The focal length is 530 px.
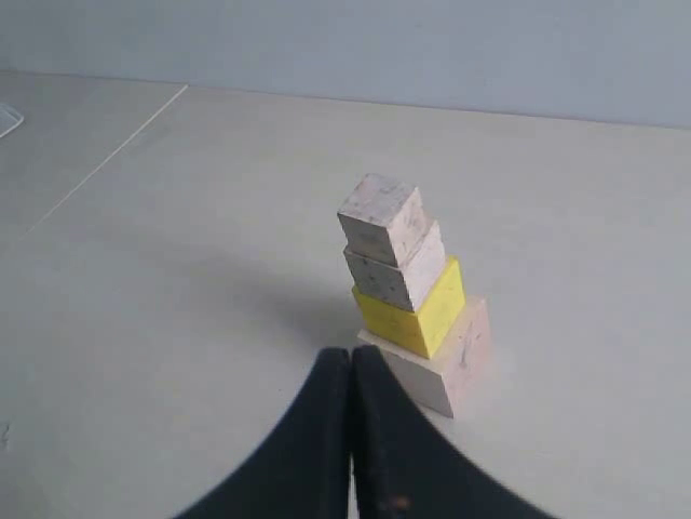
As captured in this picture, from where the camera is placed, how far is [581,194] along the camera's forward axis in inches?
22.95

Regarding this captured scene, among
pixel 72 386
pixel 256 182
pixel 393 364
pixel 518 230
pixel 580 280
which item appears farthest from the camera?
pixel 256 182

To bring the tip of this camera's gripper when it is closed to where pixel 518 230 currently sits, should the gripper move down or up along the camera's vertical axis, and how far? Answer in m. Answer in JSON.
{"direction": "up", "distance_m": 0.042}

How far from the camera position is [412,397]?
1.568 ft

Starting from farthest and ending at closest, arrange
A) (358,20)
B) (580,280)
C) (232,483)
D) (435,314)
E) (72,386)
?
(358,20)
(72,386)
(580,280)
(435,314)
(232,483)

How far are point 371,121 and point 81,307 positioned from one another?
18.50 inches

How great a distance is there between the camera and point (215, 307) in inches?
24.73

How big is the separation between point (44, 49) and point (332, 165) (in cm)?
86.1

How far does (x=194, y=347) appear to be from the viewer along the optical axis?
1.959 ft

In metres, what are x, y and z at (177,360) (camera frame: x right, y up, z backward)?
(-0.184, -0.135, -0.592)

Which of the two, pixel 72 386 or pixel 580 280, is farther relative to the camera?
pixel 72 386

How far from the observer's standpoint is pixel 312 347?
0.55 meters

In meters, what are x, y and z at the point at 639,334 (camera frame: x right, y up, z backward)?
(0.255, -0.082, -0.462)

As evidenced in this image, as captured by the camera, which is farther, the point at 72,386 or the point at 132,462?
the point at 72,386

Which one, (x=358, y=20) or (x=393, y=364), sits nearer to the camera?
(x=393, y=364)

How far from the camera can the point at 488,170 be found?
647 mm

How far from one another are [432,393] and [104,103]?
928 millimetres

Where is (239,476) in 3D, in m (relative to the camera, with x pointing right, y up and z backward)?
(-0.014, -0.031, -0.071)

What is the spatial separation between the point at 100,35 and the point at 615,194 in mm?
963

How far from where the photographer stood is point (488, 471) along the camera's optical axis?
0.42m

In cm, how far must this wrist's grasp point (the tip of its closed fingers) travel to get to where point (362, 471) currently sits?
2.8

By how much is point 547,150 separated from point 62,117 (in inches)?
36.94

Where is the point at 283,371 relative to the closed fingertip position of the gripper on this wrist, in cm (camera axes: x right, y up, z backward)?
(-6.2, -10.1, -42.2)

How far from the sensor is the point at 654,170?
576 mm

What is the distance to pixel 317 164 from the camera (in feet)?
2.47

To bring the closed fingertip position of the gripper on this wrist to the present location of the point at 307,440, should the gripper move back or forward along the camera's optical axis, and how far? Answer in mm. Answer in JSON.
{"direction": "back", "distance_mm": 40}

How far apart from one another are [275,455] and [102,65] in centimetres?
123.3
